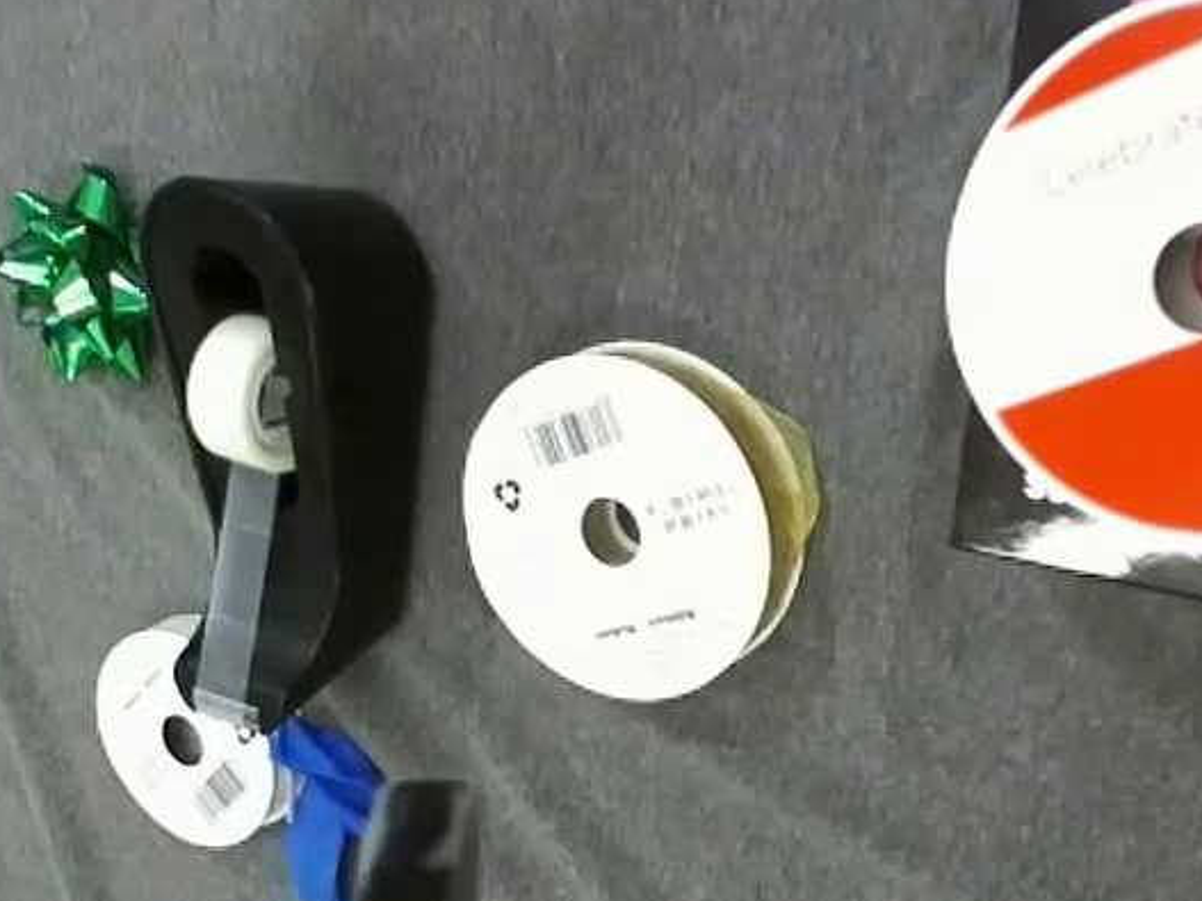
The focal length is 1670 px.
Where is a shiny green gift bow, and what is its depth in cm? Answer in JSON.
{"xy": [80, 274], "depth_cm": 55.2}
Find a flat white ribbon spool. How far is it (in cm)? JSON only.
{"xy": [165, 776], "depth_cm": 62.5}
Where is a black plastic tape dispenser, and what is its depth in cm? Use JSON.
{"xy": [366, 388], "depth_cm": 49.4}
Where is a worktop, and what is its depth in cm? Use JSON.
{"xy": [856, 893], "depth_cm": 50.3}
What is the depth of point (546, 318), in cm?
49.4
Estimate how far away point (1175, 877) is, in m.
0.448
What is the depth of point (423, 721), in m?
0.571
